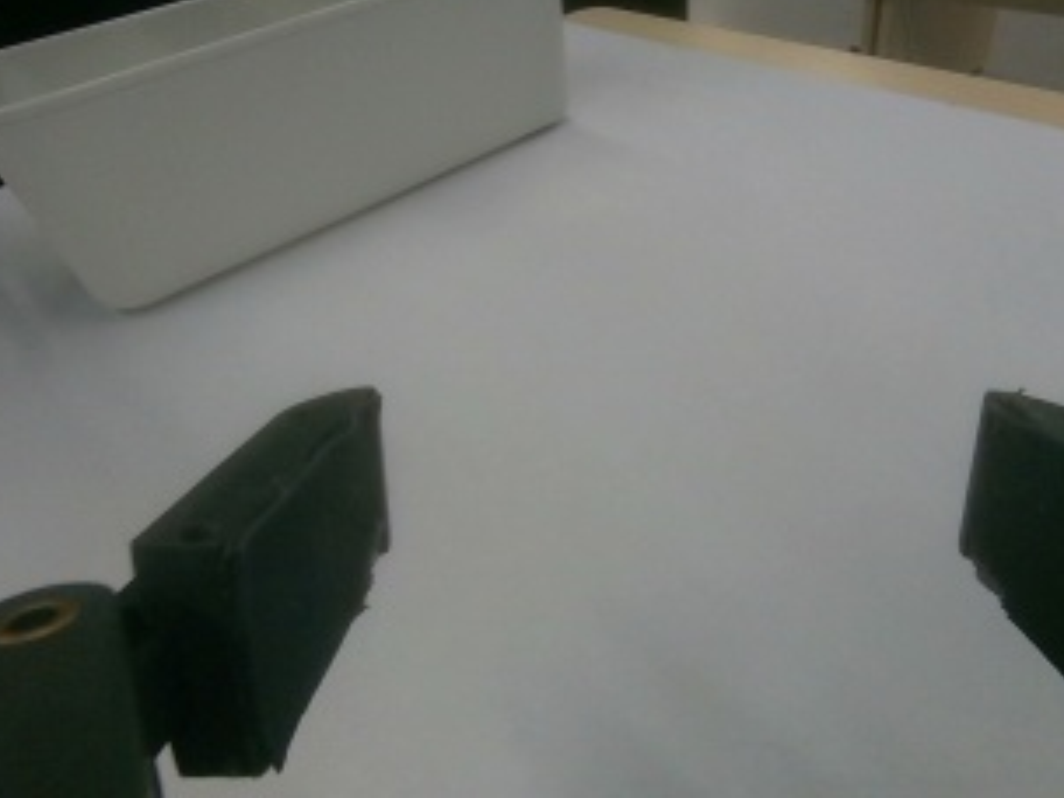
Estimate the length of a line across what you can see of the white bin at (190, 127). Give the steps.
Physical size ≈ 25.9 cm
Edges: (16, 192), (563, 44)
Size in pixels = √((563 - 16)² + (192 - 44)²) = 567 px
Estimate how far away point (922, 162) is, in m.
0.365
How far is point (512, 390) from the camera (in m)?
0.272
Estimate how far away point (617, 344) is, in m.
0.285
